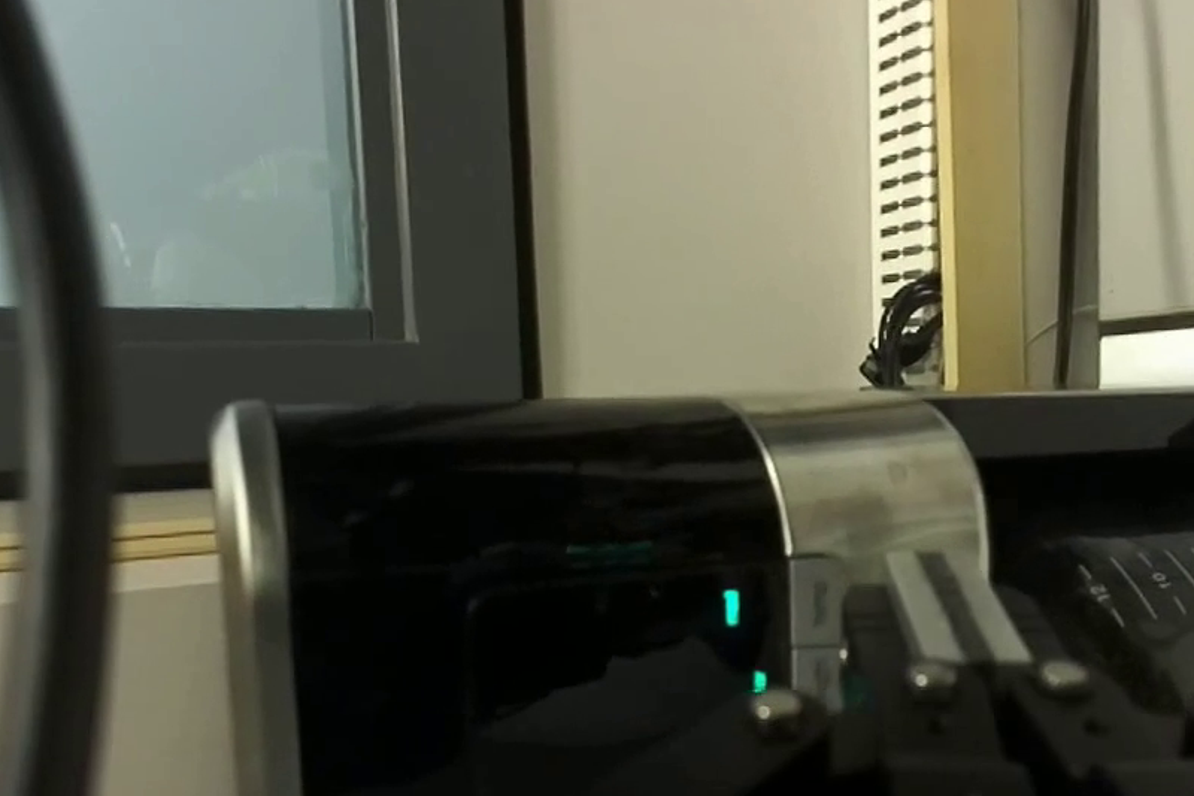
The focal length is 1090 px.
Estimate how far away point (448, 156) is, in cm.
53.0
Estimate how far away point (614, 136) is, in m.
0.572
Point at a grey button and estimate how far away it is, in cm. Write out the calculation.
Location: (814, 568)
Edges: (817, 557), (817, 645)
Apparent size = 645 - 557 = 88 px
Physical size: about 1.6 cm
Distance = focal length * physical size / apparent size = 1090 * 1.6 / 88 = 19.8 cm
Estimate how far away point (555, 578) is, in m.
0.179
